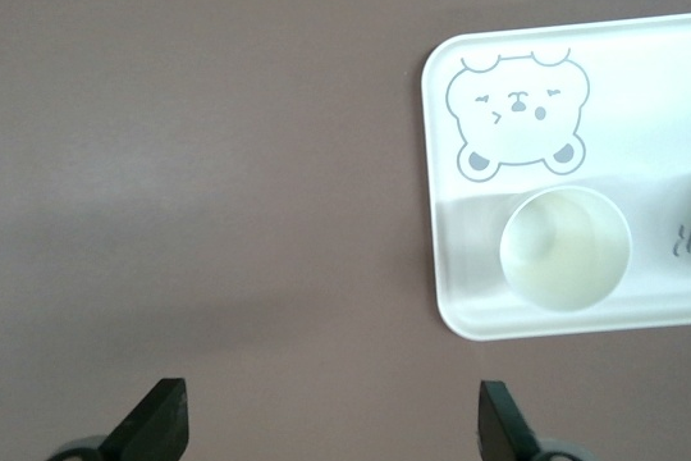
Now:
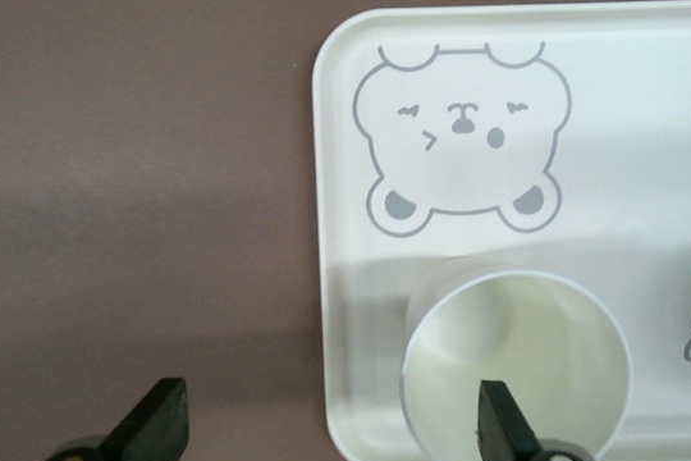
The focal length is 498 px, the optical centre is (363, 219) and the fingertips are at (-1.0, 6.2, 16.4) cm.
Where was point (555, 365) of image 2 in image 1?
[586, 257]
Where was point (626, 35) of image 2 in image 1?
[625, 40]
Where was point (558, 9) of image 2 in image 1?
[579, 26]
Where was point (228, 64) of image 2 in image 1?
[362, 75]
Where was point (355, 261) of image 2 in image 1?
[450, 199]
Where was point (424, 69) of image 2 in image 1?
[491, 71]
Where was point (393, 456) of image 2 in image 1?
[481, 327]
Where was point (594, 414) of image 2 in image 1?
[608, 275]
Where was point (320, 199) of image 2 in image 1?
[429, 159]
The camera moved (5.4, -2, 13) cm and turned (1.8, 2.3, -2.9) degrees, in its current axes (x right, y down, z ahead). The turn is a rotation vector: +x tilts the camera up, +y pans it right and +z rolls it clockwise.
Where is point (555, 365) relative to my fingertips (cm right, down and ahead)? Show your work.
In image 1: (586, 257)
Lens distortion: small
Without the rotation = (586, 257) rotated by (-1.8, -2.3, 2.9) degrees = (561, 283)
Disparity in y = 283 - 365 = -82 px
Pixels from centre = 283 - 219 = 64 px
Depth = (focal length * move down - pixels from centre * move ahead) / disparity = (498 * (-2) - 64 * 13) / (-82) = (-996 - 832) / (-82) = -1828 / (-82) = 22.3 cm
Right of the camera = (x - centre x) * depth / focal length = (555 - 363) * 22.3 / 498 = 8.6 cm
Down from the camera = (y - centre y) * depth / focal length = (365 - 219) * 22.3 / 498 = 6.5 cm
Offset = (right, down, depth) - fingertips = (8.6, 6.5, 22.3) - (-1.0, 6.2, 16.4) = (9.6, 0.3, 5.9) cm
Between the fingers? no
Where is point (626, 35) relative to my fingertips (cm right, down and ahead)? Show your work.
In image 1: (625, 40)
Lens distortion: small
Without the rotation = (625, 40) rotated by (-1.8, -2.3, 2.9) degrees = (605, 73)
Disparity in y = 73 - 35 = 38 px
Pixels from centre = 73 - 219 = -146 px
Depth = (focal length * move down - pixels from centre * move ahead) / disparity = (498 * (-2) - (-146) * 13) / 38 = (-996 - (-1898)) / 38 = 902 / 38 = 23.7 cm
Right of the camera: about 12.6 cm
Down from the camera: about -8.9 cm
Offset = (right, down, depth) - fingertips = (12.6, -8.9, 23.7) - (-1.0, 6.2, 16.4) = (13.6, -15.1, 7.3) cm
Between the fingers? no
